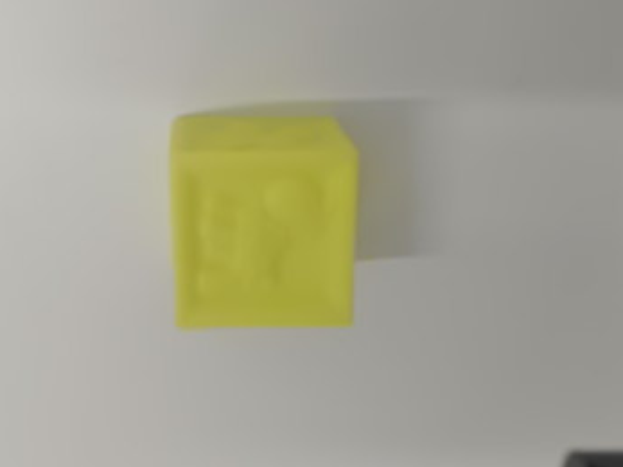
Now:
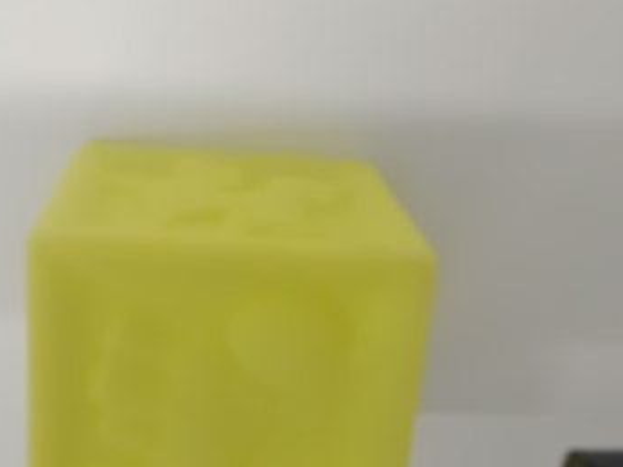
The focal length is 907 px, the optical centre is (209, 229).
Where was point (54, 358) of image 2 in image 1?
[183, 214]
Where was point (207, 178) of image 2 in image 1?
[246, 130]
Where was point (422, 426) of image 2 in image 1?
[376, 266]
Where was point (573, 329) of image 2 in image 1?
[455, 203]
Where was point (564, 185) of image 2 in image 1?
[441, 122]
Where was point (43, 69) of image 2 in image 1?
[153, 79]
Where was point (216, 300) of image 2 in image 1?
[257, 181]
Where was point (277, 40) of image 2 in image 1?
[278, 54]
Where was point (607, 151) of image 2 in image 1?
[462, 102]
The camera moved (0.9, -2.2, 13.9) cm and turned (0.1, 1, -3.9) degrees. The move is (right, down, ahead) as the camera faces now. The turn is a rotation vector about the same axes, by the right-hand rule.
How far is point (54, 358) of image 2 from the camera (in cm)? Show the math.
Same point in image 1: (183, 214)
Lens distortion: small
With the camera's turn undone = (183, 214) rotated by (-0.1, -1, 3.9) degrees = (168, 213)
Parallax in y = 213 - 358 = -145 px
Pixels from centre = 213 - 229 = -16 px
Depth = (focal length · move down - pixels from centre · move ahead) / parallax = (907 · (-2.2) - (-16) · 13.9) / (-145) = (-1995.4 - (-222.4)) / (-145) = -1773 / (-145) = 12.2 cm
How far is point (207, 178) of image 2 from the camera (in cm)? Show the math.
Same point in image 1: (246, 130)
Lens distortion: small
With the camera's turn undone = (246, 130) rotated by (-0.1, -1, 3.9) degrees = (237, 134)
Parallax in y = 134 - 178 = -44 px
Pixels from centre = 134 - 229 = -95 px
Depth = (focal length · move down - pixels from centre · move ahead) / parallax = (907 · (-2.2) - (-95) · 13.9) / (-44) = (-1995.4 - (-1320.5)) / (-44) = -674.9 / (-44) = 15.3 cm
